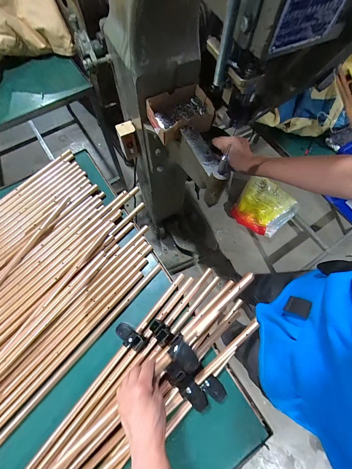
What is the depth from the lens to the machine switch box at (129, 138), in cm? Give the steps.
Opposite edges: (123, 122), (134, 159)
Actual span across the view ≈ 12.3 cm
Span in the image = √((134 - 123)² + (159 - 122)²) = 39 px
Focal length ≈ 230 px
Distance = focal length × actual span / span in the image = 230 × 12.3 / 39 = 72.5 cm
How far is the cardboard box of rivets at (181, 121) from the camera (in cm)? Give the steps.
Opposite edges: (150, 125), (211, 102)
Actual span across the view ≈ 16.1 cm
Span in the image = √((211 - 150)² + (125 - 102)²) = 65 px
Distance = focal length × actual span / span in the image = 230 × 16.1 / 65 = 57.0 cm
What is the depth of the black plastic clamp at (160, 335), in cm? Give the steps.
Opposite edges: (153, 320), (169, 345)
Actual span across the view ≈ 6.9 cm
Span in the image = √((169 - 153)² + (345 - 320)²) = 30 px
Distance = focal length × actual span / span in the image = 230 × 6.9 / 30 = 52.9 cm
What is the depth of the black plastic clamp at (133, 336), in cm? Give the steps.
Opposite edges: (116, 327), (144, 348)
Actual span across the view ≈ 8.2 cm
Span in the image = √((144 - 116)² + (348 - 327)²) = 35 px
Distance = focal length × actual span / span in the image = 230 × 8.2 / 35 = 53.9 cm
